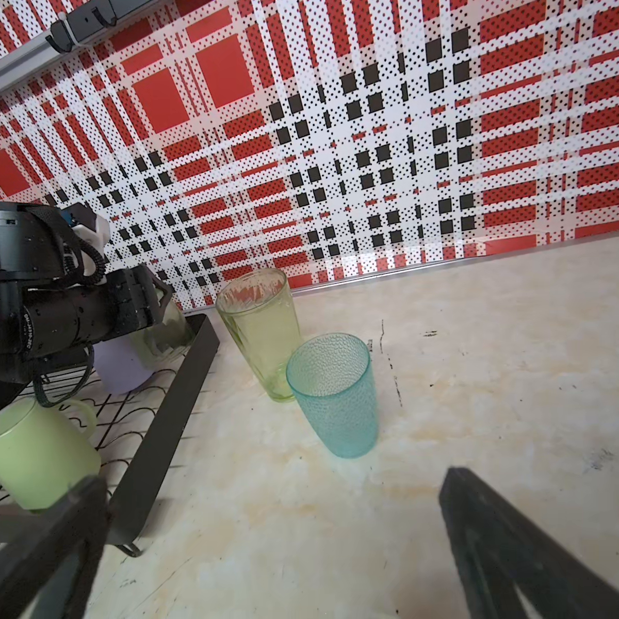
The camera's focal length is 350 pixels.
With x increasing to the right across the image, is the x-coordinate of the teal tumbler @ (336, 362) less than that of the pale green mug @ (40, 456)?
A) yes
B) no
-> B
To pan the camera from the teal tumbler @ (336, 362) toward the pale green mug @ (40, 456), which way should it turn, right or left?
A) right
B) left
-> B
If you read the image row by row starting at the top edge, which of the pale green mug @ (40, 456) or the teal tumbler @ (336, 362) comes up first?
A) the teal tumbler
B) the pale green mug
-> A
